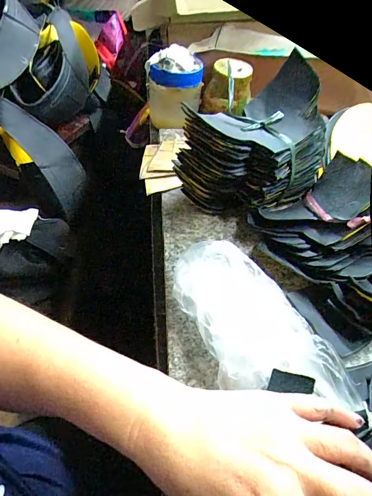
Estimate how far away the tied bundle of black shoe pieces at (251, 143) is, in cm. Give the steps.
Edge pixels: (293, 49), (293, 203)
True size: about 16.6 cm
Size in the image = 203 - 49 = 154 px
Focal length: about 340 px
Distance = focal length * true size / size in the image = 340 * 16.6 / 154 = 36.6 cm
